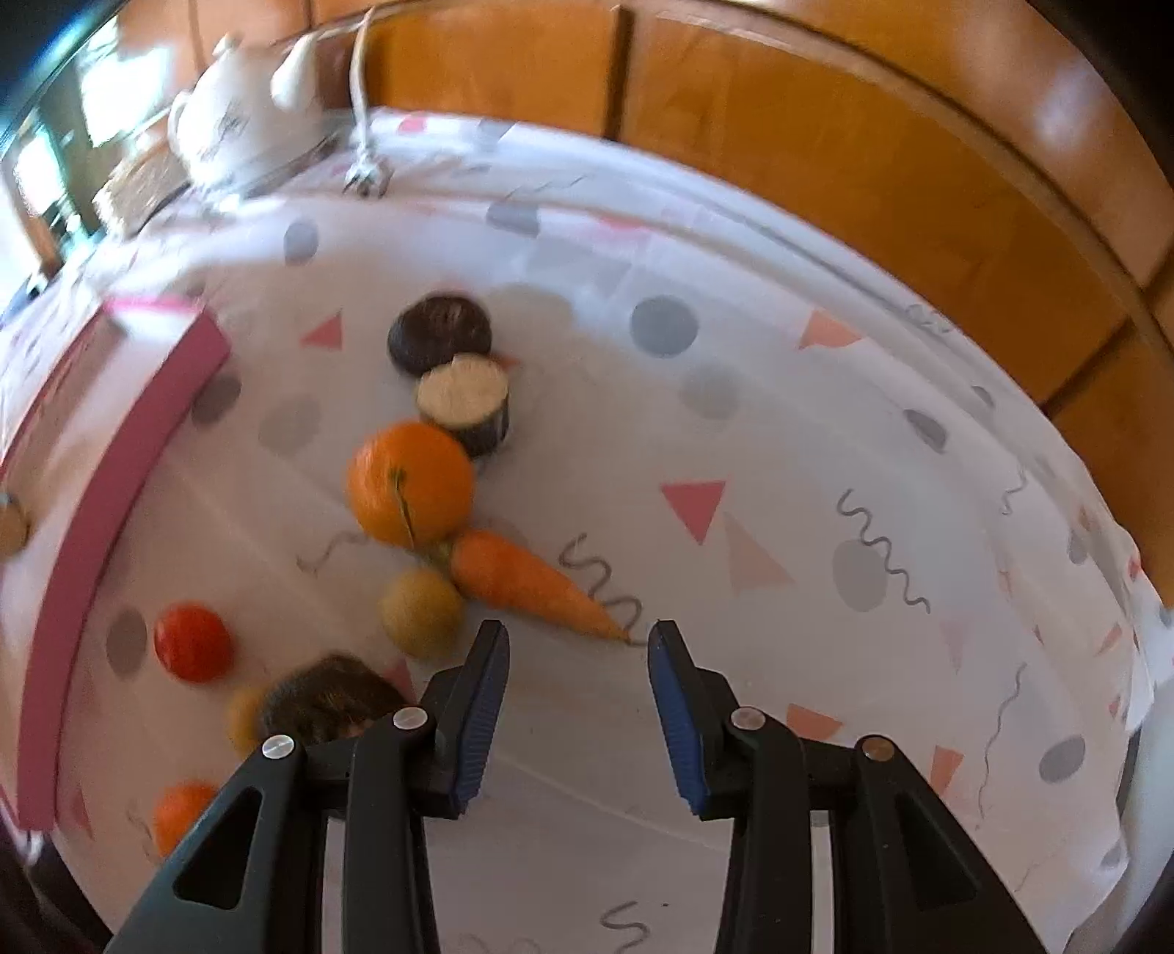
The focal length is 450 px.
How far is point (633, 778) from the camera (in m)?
0.12
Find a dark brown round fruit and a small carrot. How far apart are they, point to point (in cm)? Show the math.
Dark brown round fruit: pixel (438, 329), depth ≈ 16.6 cm
Small carrot: pixel (495, 571), depth ≈ 13.4 cm
Offset in the image plane ≈ 9.6 cm
Depth offset = 16.6 - 13.4 = 3.2 cm
Distance = √(offset in the image plane² + depth offset²) = √(9.6² + 3.2²) = 10.1 cm
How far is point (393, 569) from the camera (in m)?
0.14
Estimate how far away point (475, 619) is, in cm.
14.1
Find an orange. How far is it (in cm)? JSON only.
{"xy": [409, 481], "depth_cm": 12.9}
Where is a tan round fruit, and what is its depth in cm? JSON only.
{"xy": [422, 607], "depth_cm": 12.4}
